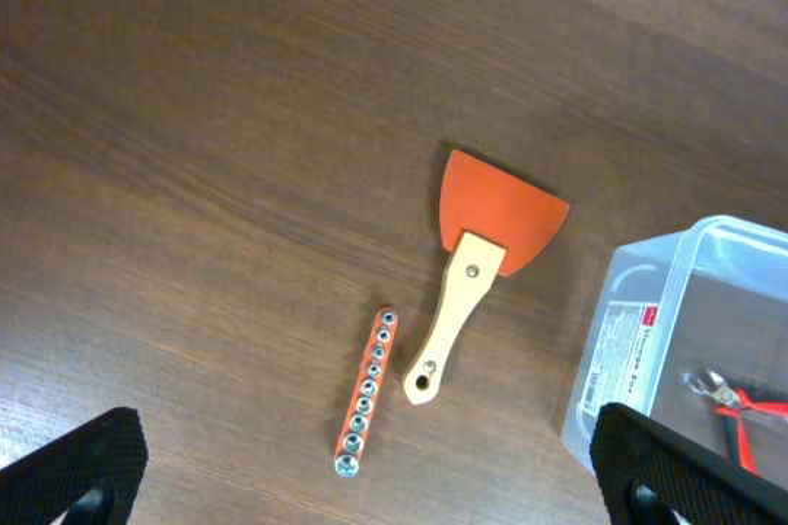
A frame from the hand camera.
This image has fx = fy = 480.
Question: If every pixel's x is replaced by the image width minus x, which side of the orange scraper @ <502, 218> does the white label @ <622, 362> land on, right or left?
Answer: Left

Question: After the wrist spins the camera half a turn around its viewing axis, where would the wooden handle @ <476, 260> be relative to the white label @ <622, 362>: right or left?
Answer: Right

Question: If the container @ <718, 299> were slid straight up to the top edge of the photo, would it still be in the right half?
Answer: Yes

